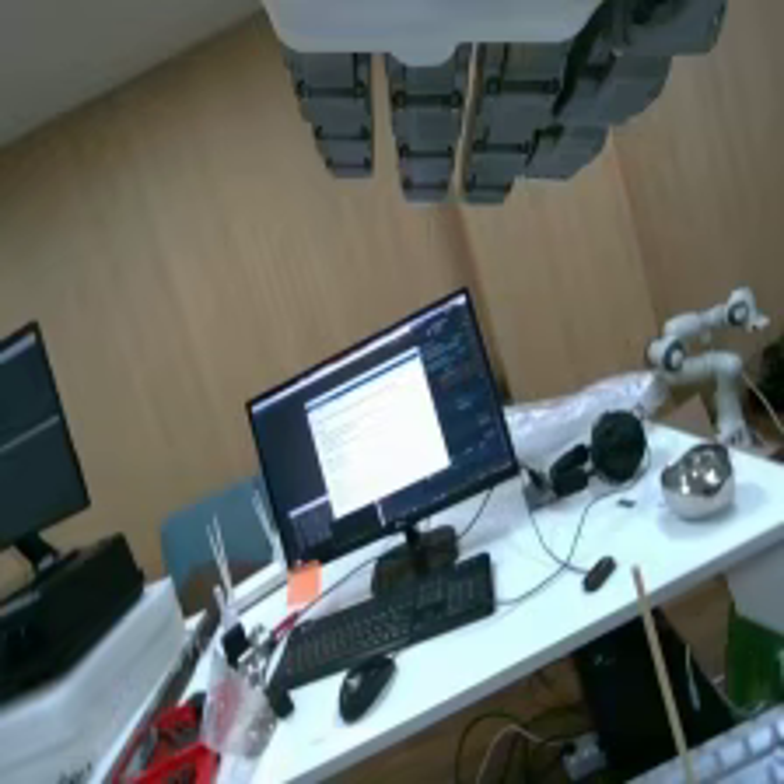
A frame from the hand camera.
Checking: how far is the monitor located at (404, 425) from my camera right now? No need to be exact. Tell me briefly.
Roughly 1.07 m from the viewpoint.

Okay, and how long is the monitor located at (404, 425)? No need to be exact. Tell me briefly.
Best guess, 0.55 m.

